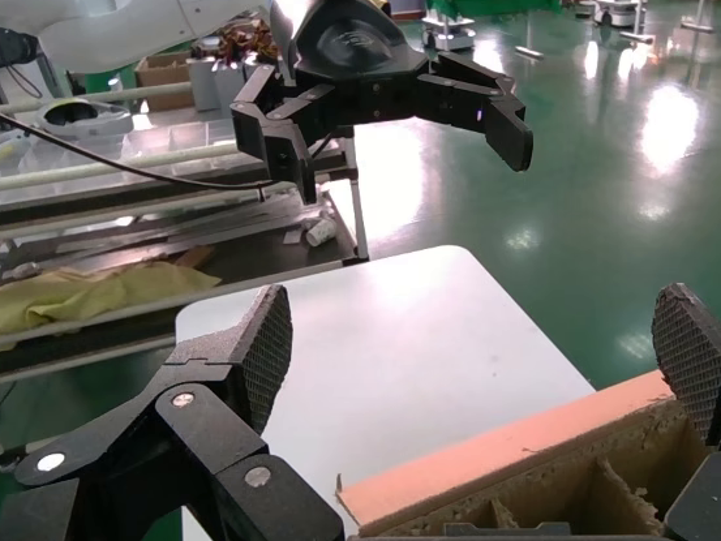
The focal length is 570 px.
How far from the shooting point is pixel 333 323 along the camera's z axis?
0.998 metres

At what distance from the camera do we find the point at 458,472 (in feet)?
1.306

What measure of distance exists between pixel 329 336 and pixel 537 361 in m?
0.345

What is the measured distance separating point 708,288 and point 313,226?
5.366 feet

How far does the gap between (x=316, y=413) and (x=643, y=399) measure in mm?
498

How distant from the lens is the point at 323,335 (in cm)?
97.3

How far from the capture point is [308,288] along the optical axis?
1.091 m

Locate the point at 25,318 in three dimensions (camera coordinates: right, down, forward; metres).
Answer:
(-0.886, 0.129, 1.635)

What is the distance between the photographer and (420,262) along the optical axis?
1133 millimetres

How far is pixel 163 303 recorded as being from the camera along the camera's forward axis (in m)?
1.686

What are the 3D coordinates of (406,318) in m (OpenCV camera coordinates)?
(0.082, 0.084, 0.993)

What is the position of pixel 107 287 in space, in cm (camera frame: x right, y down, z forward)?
(-69.0, 4.7, 166.6)

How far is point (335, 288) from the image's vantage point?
1.083 meters

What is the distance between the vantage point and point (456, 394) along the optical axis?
831mm

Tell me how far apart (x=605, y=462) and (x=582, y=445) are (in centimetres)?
2.9

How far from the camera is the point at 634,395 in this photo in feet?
1.441
